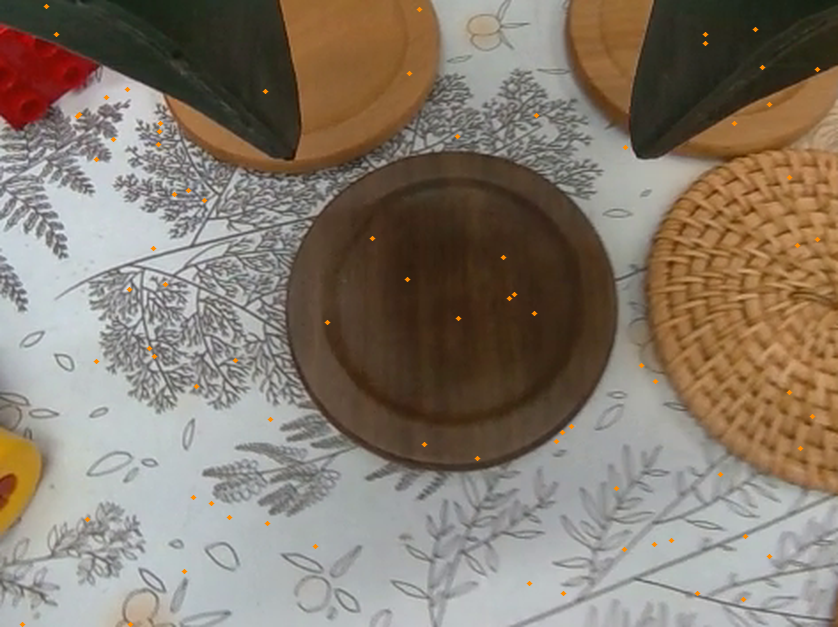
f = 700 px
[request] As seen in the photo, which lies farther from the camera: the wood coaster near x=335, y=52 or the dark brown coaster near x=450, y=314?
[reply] The wood coaster.
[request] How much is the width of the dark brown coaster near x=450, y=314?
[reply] 9 centimeters
